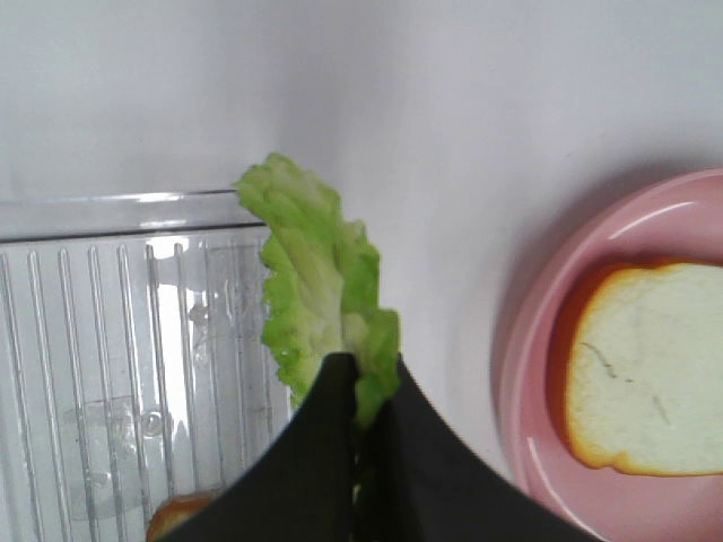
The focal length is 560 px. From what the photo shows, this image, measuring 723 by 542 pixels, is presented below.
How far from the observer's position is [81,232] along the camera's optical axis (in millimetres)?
227

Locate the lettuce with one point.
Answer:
[318,283]

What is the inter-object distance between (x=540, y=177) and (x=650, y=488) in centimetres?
17.3

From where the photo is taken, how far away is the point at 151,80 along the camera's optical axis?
0.23 metres

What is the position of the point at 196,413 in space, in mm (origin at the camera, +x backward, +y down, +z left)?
(-246, 74, 71)

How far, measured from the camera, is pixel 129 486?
0.800 feet

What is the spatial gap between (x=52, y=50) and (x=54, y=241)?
7.4 centimetres

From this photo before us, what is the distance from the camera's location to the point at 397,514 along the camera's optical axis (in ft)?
0.22

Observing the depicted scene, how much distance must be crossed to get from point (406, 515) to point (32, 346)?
8.50 inches

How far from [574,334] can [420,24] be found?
15.4 centimetres

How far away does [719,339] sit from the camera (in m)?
0.26

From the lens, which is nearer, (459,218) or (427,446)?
(427,446)

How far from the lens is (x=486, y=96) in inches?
9.97

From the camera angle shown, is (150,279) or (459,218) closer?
(150,279)

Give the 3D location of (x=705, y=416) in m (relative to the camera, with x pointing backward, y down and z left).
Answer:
(-0.266, 0.080, -0.164)

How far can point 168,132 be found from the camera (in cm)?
22.9

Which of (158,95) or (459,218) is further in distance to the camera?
(459,218)

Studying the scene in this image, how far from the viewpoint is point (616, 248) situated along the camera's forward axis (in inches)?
10.47
